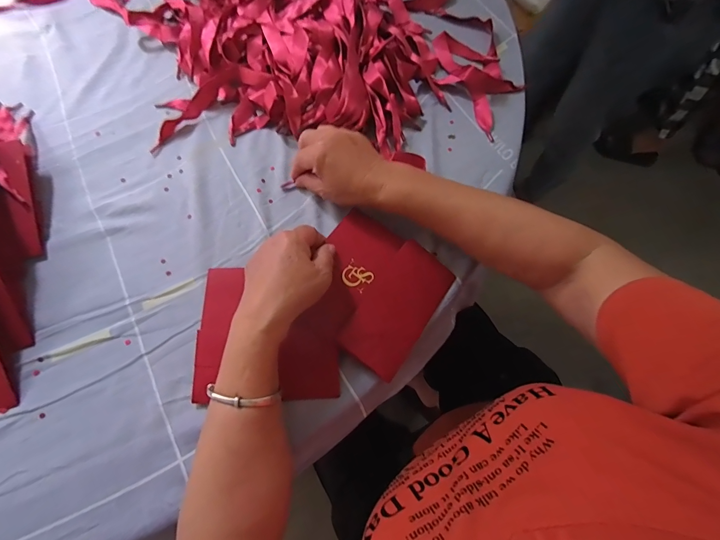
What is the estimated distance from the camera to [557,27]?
36.97 inches

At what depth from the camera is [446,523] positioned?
25.8cm

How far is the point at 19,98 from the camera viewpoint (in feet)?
1.669

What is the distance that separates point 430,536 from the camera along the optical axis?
0.830 ft

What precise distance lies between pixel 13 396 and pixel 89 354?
0.236 feet

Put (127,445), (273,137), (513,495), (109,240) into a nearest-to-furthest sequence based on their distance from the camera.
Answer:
(513,495) → (127,445) → (109,240) → (273,137)

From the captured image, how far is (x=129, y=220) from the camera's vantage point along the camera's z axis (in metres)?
0.427

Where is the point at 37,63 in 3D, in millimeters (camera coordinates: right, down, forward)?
(-482, -309, 539)

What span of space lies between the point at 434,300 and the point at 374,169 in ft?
0.500

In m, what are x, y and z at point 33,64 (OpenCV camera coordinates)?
(-0.486, -0.307, 0.538)

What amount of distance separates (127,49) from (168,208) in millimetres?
311

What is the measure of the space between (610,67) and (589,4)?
14.5cm

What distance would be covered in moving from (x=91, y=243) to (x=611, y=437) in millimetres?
523

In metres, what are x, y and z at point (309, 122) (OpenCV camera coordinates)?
(-0.063, -0.186, 0.455)

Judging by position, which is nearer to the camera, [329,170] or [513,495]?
[513,495]

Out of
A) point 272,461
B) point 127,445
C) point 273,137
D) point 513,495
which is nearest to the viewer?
point 513,495

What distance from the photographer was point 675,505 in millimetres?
189

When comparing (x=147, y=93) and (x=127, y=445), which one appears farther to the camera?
(x=147, y=93)

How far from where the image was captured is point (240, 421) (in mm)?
276

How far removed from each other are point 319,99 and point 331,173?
0.471ft

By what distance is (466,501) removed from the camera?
26.6 centimetres

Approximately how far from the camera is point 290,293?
0.308 m

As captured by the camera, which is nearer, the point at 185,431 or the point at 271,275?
the point at 271,275
